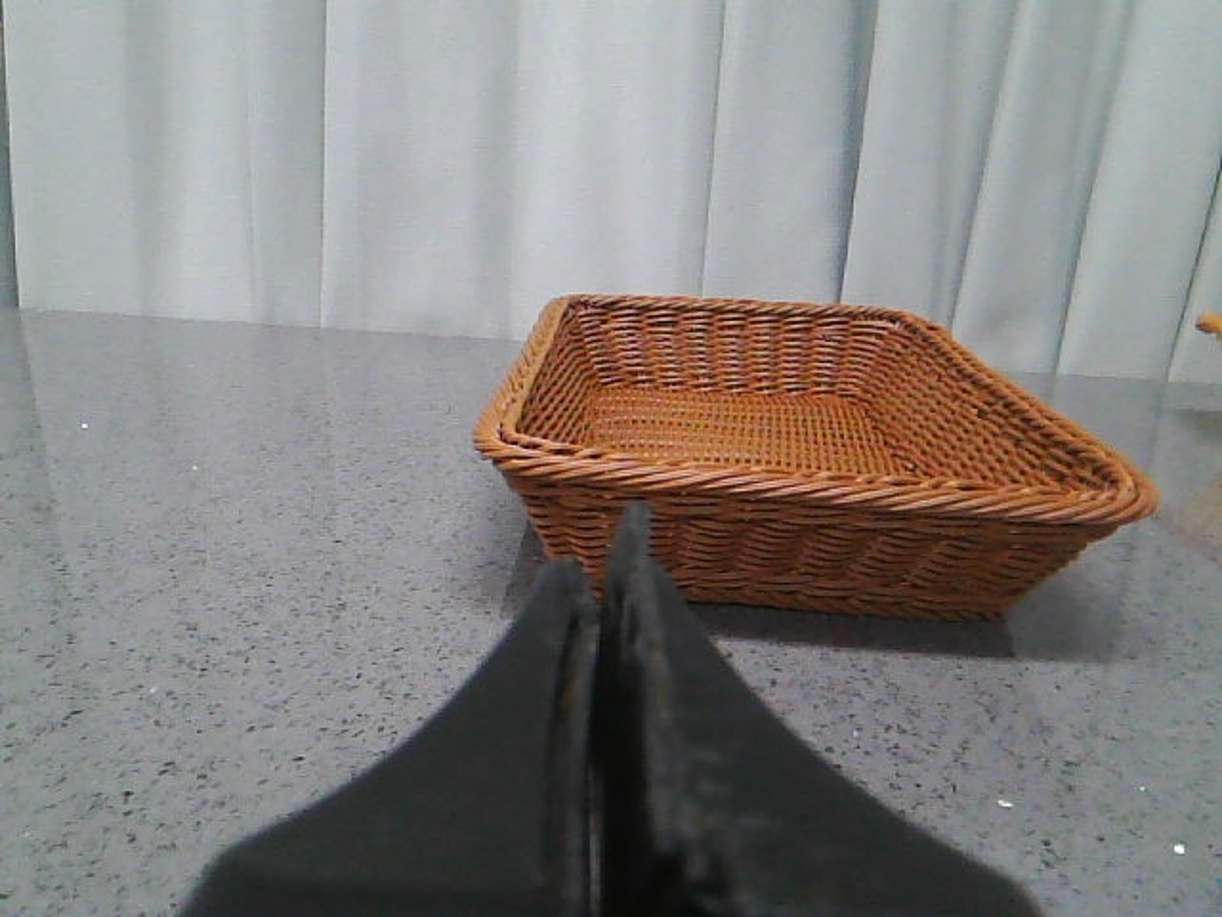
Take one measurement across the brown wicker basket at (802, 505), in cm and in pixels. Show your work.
Real size ≈ 24.0 cm
Edges: (474, 432), (1150, 481)
Apparent size = sqrt((1150 - 474)^2 + (481 - 432)^2) = 678 px
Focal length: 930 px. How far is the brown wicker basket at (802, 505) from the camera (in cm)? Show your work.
Distance = focal length * real size / apparent size = 930 * 24.0 / 678 = 32.9 cm
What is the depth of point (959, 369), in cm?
50.1
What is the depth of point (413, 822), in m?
0.062
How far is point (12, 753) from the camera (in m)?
0.261
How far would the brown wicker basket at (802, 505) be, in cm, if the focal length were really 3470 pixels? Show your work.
Distance = focal length * real size / apparent size = 3470 * 24.0 / 678 = 122.8 cm
